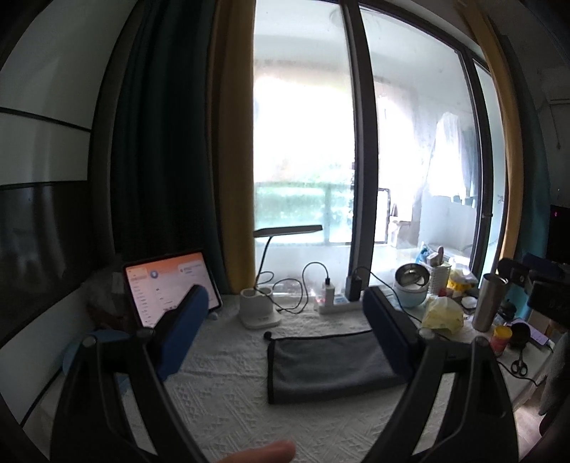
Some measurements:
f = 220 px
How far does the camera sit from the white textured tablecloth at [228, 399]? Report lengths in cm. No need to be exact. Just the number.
29
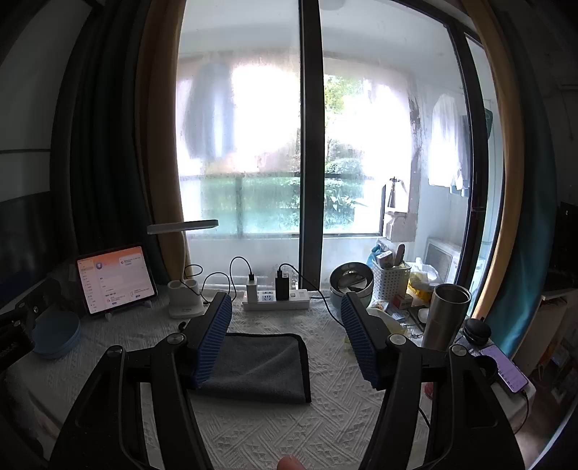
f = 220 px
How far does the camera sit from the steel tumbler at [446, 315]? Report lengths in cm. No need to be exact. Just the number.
33
